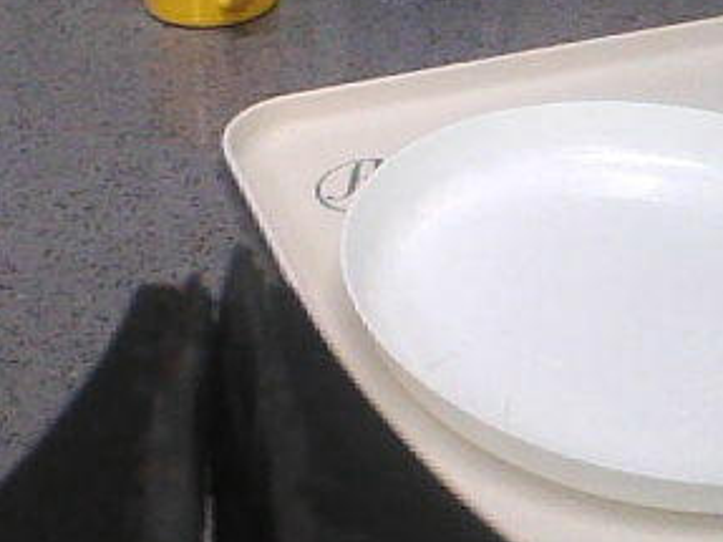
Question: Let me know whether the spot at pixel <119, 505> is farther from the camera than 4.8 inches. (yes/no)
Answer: No.

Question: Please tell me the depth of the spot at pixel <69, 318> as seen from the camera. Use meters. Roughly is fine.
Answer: About 0.39 meters.

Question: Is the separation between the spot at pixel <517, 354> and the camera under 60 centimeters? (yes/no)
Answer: Yes.

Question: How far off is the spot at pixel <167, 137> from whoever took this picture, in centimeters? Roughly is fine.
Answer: About 49 centimeters.

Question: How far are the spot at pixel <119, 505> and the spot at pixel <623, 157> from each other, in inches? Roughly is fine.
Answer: About 16 inches.

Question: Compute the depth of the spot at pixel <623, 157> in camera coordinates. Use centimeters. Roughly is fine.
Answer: About 46 centimeters.

